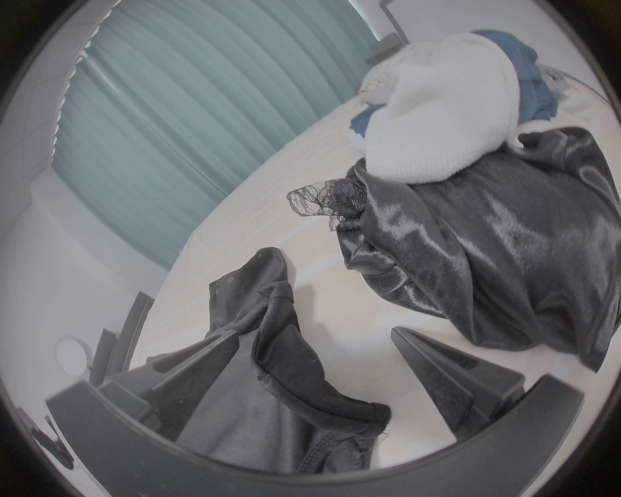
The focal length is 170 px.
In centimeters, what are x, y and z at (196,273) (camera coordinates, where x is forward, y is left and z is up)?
(43.0, 33.3, -7.2)

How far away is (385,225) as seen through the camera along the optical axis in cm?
8.6

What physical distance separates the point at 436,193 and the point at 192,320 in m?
0.393

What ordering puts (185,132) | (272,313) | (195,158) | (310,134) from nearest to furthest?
(272,313) → (310,134) → (185,132) → (195,158)

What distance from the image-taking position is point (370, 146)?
100mm

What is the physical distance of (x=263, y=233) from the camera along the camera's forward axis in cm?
28.4

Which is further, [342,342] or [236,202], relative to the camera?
[236,202]

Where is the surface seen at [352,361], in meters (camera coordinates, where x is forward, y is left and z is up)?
(0.093, -0.027, -0.072)

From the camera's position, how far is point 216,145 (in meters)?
1.078

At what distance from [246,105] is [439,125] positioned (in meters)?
1.365

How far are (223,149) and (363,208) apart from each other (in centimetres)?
144.5

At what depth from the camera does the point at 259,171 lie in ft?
2.577

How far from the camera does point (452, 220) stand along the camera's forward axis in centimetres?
6.9

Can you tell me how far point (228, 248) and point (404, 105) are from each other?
0.381 meters

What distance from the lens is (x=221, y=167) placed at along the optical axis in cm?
120.3

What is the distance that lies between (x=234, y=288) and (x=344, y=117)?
60.8cm

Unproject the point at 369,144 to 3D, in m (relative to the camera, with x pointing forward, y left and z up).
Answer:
(0.100, -0.041, 0.071)

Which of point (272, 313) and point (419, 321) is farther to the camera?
point (272, 313)

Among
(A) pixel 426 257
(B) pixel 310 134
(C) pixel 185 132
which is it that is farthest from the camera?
(C) pixel 185 132

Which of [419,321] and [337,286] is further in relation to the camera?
[337,286]

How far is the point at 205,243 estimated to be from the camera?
1.881 feet

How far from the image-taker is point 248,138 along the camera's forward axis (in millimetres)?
1080

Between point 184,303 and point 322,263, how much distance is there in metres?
0.410
